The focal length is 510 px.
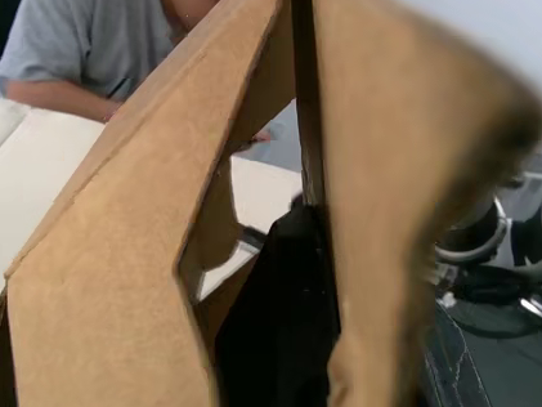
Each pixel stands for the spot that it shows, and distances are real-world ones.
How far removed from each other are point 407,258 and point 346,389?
0.018 meters

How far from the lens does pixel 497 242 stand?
14.87 inches

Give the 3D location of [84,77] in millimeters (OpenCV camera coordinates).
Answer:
(-358, -242, 955)

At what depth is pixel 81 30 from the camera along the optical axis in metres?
0.905

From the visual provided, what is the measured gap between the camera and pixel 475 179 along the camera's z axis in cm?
5.8

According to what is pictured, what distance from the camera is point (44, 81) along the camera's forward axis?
35.37 inches

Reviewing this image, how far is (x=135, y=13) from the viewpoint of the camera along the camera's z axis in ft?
3.091

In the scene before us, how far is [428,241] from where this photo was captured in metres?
0.060

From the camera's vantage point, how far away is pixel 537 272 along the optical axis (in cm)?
38.4

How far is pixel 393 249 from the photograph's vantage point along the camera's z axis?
6.2 centimetres

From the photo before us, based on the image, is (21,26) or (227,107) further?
(21,26)

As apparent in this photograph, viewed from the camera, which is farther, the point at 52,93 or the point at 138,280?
the point at 52,93

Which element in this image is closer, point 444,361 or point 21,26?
point 444,361

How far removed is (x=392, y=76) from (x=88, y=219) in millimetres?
40

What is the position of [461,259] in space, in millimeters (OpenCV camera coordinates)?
(143, 42, 381)

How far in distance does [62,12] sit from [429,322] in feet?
3.219

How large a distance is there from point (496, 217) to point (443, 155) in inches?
13.75

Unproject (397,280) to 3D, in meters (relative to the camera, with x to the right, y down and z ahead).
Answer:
(0.015, 0.009, 0.062)

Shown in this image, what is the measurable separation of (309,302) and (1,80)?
3.304 feet

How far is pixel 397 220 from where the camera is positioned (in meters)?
0.062
